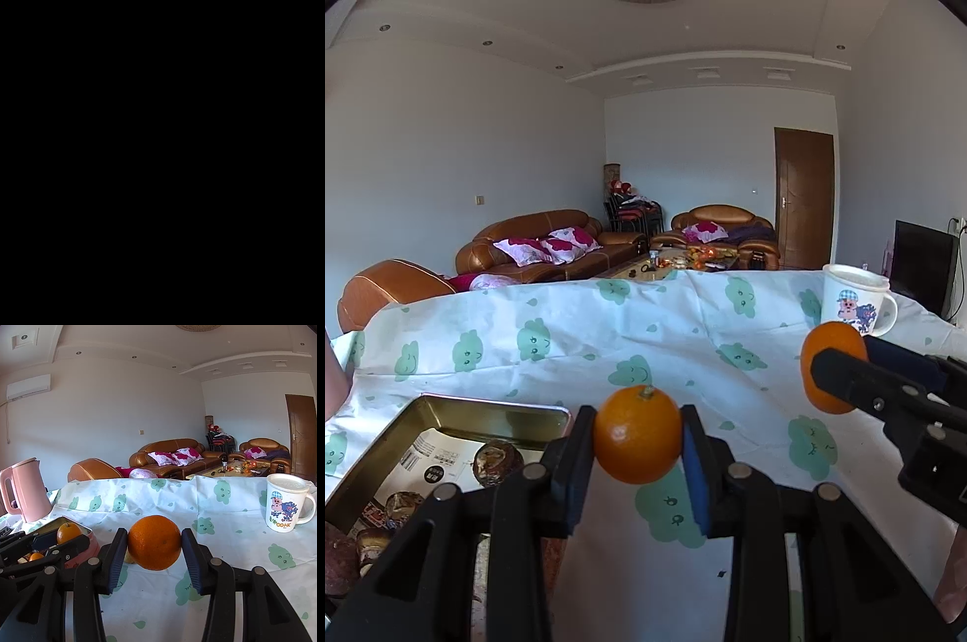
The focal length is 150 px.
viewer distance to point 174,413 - 352 centimetres.
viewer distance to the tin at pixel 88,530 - 25 centimetres.
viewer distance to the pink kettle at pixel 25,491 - 38 centimetres.
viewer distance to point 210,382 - 382 centimetres.
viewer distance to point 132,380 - 270 centimetres.
